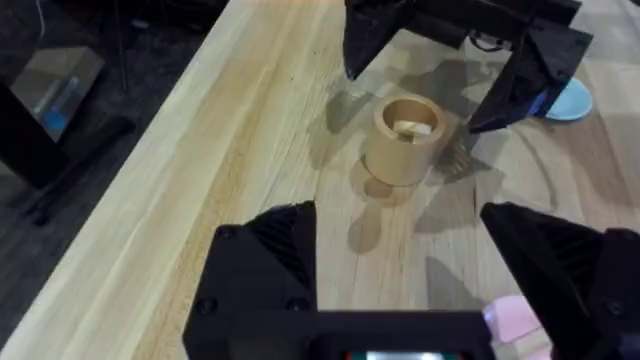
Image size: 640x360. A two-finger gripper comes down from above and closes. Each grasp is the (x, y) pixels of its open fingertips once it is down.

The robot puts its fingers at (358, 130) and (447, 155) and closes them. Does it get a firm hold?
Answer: Yes

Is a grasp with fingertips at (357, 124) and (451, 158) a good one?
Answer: Yes

